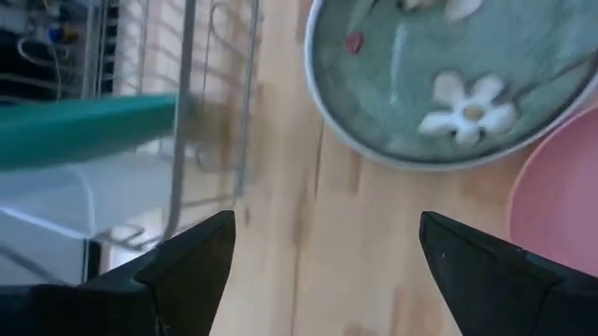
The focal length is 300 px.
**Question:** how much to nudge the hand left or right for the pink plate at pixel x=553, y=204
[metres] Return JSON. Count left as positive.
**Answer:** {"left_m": -0.175}

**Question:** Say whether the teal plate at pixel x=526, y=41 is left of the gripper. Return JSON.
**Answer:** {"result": false}

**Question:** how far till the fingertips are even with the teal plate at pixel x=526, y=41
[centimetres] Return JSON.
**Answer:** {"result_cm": 14.3}

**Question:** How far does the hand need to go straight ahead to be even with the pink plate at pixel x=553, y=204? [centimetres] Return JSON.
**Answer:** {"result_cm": 10.3}

